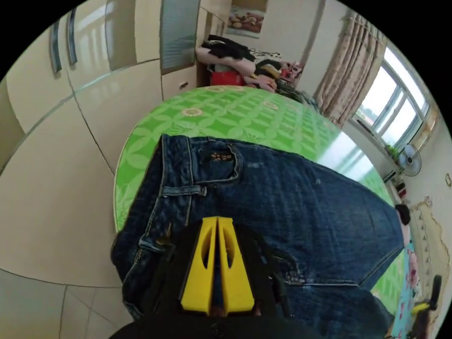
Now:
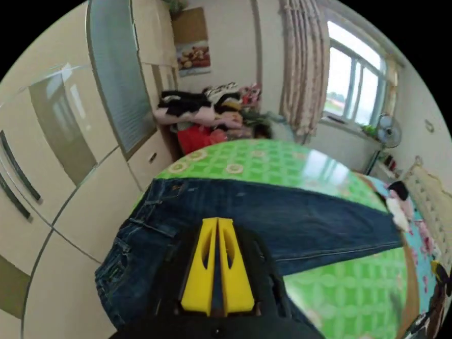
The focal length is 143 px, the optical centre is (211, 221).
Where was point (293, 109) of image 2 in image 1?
[328, 99]
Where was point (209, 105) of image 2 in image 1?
[252, 59]
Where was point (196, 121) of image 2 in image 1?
[236, 67]
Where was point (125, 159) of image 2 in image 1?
[160, 72]
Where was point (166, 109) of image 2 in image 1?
[209, 49]
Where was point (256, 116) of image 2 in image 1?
[290, 90]
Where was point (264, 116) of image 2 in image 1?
[298, 93]
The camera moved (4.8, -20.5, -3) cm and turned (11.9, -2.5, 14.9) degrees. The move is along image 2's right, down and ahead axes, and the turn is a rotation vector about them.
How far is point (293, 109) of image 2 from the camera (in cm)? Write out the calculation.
In image 1: (328, 99)
Lens distortion: too large to triangulate
Depth ≈ 126.5 cm
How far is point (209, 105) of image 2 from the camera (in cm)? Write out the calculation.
In image 1: (252, 59)
Lens distortion: too large to triangulate
Depth ≈ 82.4 cm
